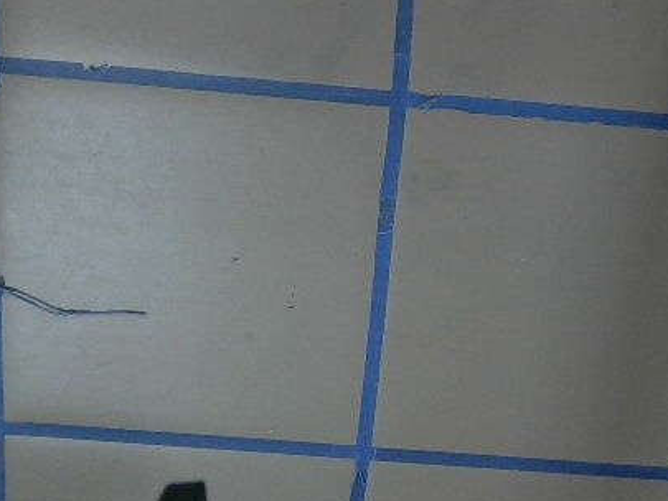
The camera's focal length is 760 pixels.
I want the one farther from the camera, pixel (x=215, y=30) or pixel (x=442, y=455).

pixel (x=442, y=455)

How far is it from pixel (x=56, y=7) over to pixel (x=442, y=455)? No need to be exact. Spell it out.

thirty-eight centimetres

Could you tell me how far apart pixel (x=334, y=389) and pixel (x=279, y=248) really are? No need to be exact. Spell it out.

ten centimetres

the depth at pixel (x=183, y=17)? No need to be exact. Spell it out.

forty-six centimetres

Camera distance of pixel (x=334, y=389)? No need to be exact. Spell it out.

fifty-two centimetres

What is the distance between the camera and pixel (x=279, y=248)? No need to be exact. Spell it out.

forty-nine centimetres

